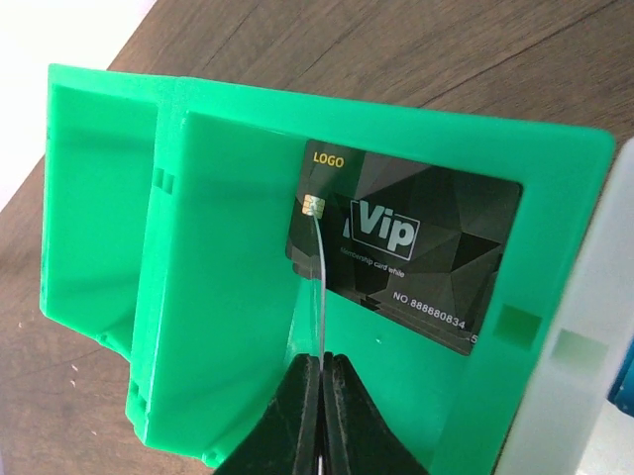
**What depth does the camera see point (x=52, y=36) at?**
28.5cm

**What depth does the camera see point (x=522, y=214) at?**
6.6cm

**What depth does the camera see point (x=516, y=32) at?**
13.4cm

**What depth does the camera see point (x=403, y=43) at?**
16.0cm

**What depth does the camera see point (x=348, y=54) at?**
17.7cm

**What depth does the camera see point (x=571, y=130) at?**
6.2cm

